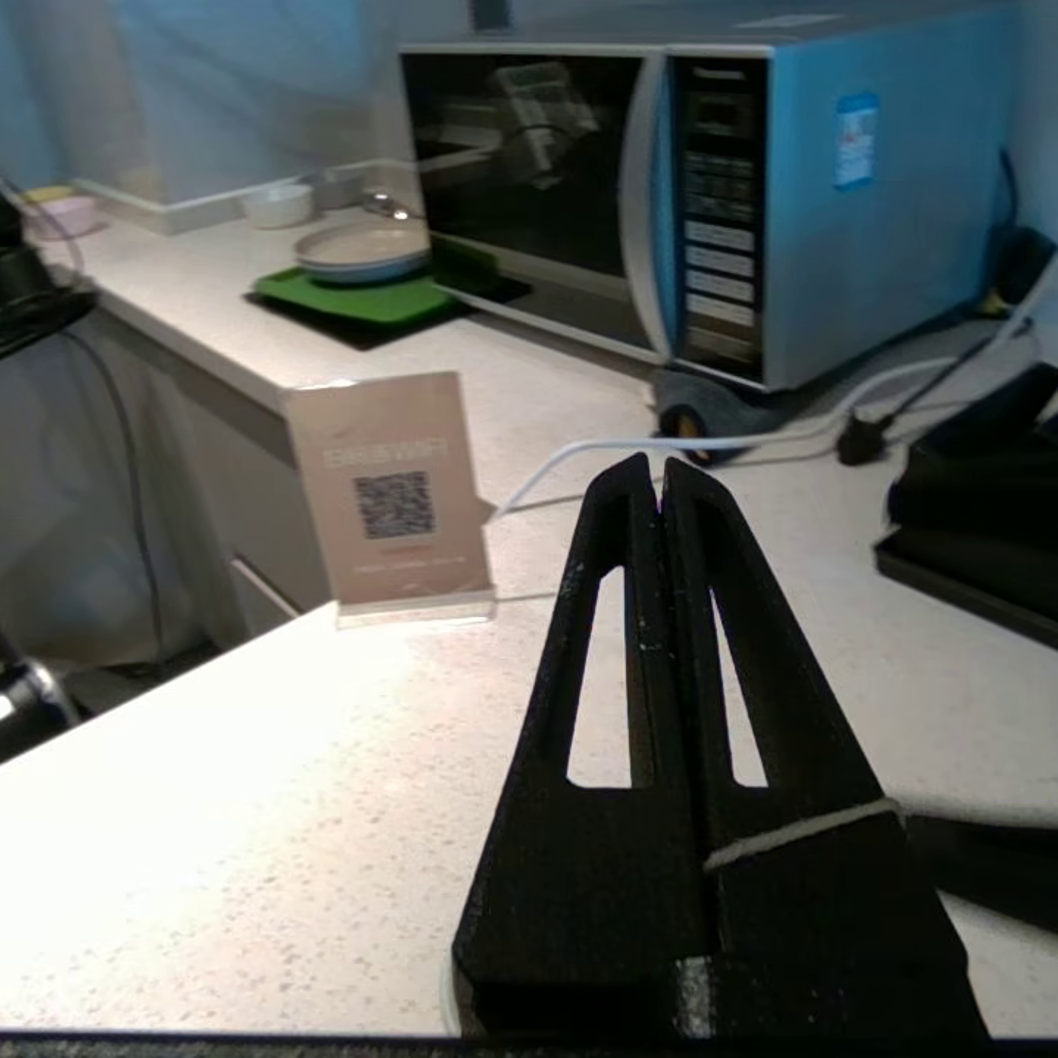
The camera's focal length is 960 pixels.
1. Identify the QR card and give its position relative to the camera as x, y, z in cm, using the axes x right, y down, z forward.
(-11.0, -2.9, 57.5)
